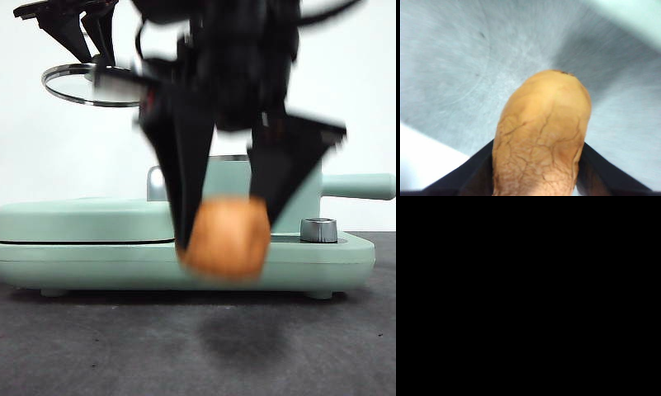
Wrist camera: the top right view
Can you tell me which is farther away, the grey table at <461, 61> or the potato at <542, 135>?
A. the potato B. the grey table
B
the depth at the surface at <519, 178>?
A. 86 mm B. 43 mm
A
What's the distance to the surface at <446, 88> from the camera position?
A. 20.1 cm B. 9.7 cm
A
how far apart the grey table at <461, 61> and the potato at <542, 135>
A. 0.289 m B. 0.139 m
B
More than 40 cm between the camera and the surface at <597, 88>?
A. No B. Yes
A
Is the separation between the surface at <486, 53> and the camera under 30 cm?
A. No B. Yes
B
